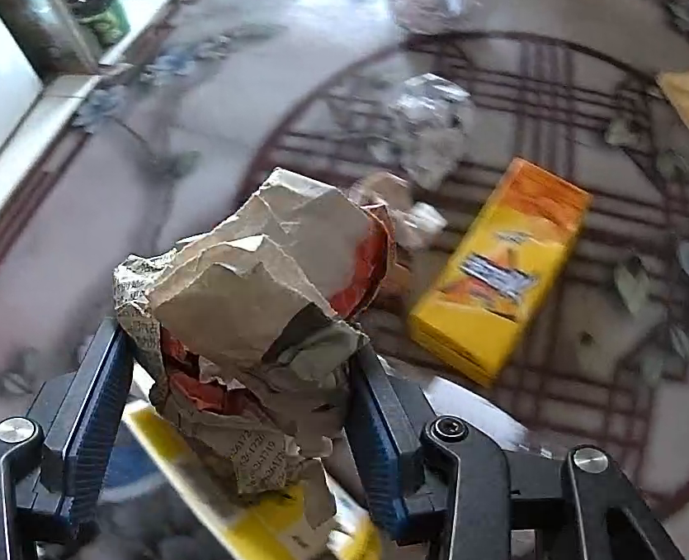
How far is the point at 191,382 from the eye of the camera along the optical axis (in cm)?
10.8

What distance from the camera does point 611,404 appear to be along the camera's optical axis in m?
0.270

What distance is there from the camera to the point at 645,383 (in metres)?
0.272

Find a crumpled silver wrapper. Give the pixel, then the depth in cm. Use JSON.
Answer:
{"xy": [435, 117], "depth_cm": 32.8}

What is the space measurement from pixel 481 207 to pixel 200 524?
26.8cm

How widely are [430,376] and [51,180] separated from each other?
0.366m

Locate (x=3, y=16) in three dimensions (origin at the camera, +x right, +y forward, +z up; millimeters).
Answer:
(-1349, 1500, 1047)

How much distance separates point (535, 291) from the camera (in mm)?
269

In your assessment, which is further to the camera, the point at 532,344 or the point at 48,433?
the point at 532,344

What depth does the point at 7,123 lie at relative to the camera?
1.552 meters

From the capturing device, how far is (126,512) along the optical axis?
0.265m

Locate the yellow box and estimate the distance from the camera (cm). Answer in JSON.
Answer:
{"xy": [501, 282], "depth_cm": 27.4}

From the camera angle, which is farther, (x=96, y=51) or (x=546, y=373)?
(x=96, y=51)

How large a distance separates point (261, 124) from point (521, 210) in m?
0.226

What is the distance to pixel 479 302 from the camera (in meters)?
0.271

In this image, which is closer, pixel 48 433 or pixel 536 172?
pixel 48 433

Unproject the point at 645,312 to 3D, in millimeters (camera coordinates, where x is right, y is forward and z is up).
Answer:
(200, 292, -29)

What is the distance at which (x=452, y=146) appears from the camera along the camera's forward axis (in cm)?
34.6

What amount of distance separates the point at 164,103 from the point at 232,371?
0.404 meters

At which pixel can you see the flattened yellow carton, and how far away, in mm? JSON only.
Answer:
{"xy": [245, 514], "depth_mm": 222}
